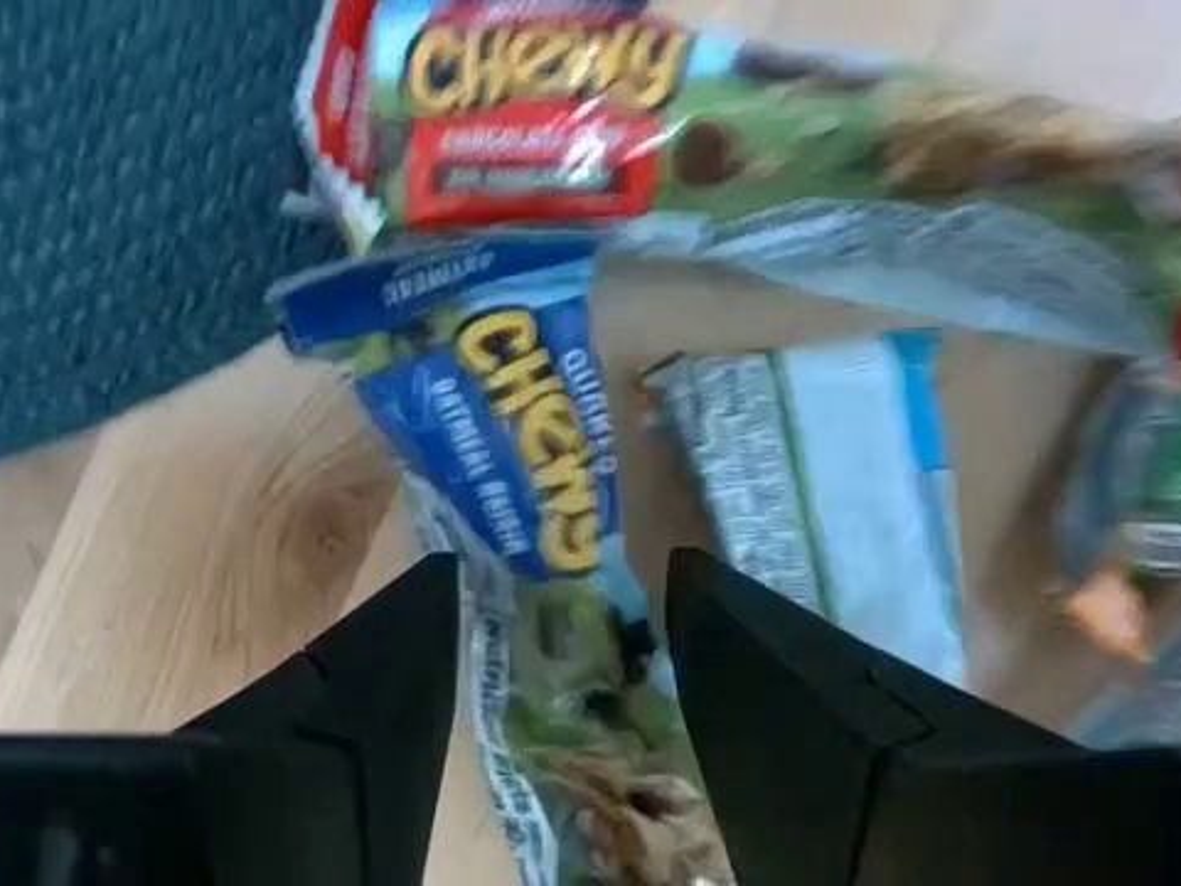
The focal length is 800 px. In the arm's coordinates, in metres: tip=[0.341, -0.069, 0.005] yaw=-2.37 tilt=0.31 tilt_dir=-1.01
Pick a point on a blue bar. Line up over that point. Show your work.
Blue bar: pixel (527, 468)
Going straight down, the gripper lands at: (568, 589)
Offset right in the picture ≈ -0.007 m
Offset up in the picture ≈ 0.017 m
Picture right, in the arm's axes = (cos(yaw), sin(yaw)) = (cos(-2.37), sin(-2.37)) = (-0.717, -0.697)
Picture up, in the arm's axes = (-sin(yaw), cos(yaw)) = (0.697, -0.717)
Move = offset right · picture right + offset up · picture up = -0.007 · (-0.717, -0.697) + 0.017 · (0.697, -0.717) = (0.017, -0.007) m
Target = tip + move = (0.341, -0.069) + (0.017, -0.007) = (0.358, -0.076) m
Distance to move = √(0.017² + (-0.007)²) = 0.018 m
Lined up to begin with (within 0.02 m)? 0.018 < 0.02, so yes
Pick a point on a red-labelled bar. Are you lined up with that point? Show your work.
Red-labelled bar: pixel (515, 99)
Going straight down, the gripper lands at: (568, 589)
Offset right in the picture ≈ -0.009 m
Offset up in the picture ≈ 0.061 m
Picture right, in the arm's axes = (cos(yaw), sin(yaw)) = (cos(-2.37), sin(-2.37)) = (-0.717, -0.697)
Picture up, in the arm's axes = (-sin(yaw), cos(yaw)) = (0.697, -0.717)
Move = offset right · picture right + offset up · picture up = -0.009 · (-0.717, -0.697) + 0.061 · (0.697, -0.717) = (0.049, -0.037) m
Target = tip + move = (0.341, -0.069) + (0.049, -0.037) = (0.390, -0.106) m
Distance to move = √(0.049² + (-0.037)²) = 0.061 m
Lined up (within 0.02 m)? 0.061 ≥ 0.02, so no
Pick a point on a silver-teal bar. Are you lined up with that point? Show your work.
Silver-teal bar: pixel (813, 493)
Going straight down, the gripper lands at: (568, 589)
Offset right in the picture ≈ 0.025 m
Offset up in the picture ≈ 0.014 m
Picture right, in the arm's axes = (cos(yaw), sin(yaw)) = (cos(-2.37), sin(-2.37)) = (-0.717, -0.697)
Picture up, in the arm's axes = (-sin(yaw), cos(yaw)) = (0.697, -0.717)
Move = offset right · picture right + offset up · picture up = 0.025 · (-0.717, -0.697) + 0.014 · (0.697, -0.717) = (-0.008, -0.027) m
Target = tip + move = (0.341, -0.069) + (-0.008, -0.027) = (0.333, -0.096) m
Distance to move = √((-0.008)² + (-0.027)²) = 0.028 m
Lined up (within 0.02 m)? 0.028 ≥ 0.02, so no
